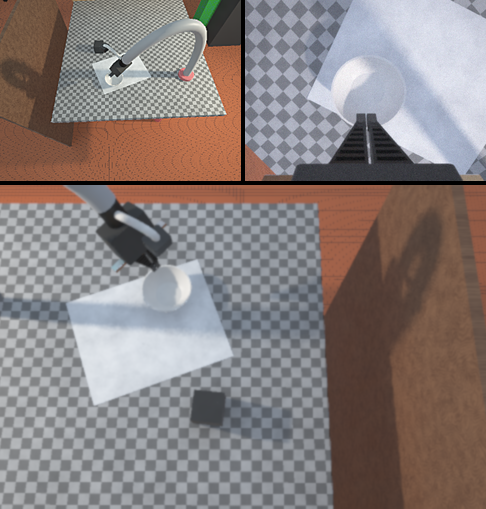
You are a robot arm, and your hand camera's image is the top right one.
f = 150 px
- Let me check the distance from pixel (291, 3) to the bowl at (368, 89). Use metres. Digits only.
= 0.190
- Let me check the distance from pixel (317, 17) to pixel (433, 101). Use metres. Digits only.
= 0.240
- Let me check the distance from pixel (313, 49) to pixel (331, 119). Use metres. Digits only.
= 0.125
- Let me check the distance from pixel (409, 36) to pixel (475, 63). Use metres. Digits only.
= 0.115
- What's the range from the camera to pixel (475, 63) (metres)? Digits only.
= 0.254
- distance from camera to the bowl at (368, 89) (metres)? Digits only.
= 0.253
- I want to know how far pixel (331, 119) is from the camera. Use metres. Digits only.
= 0.263
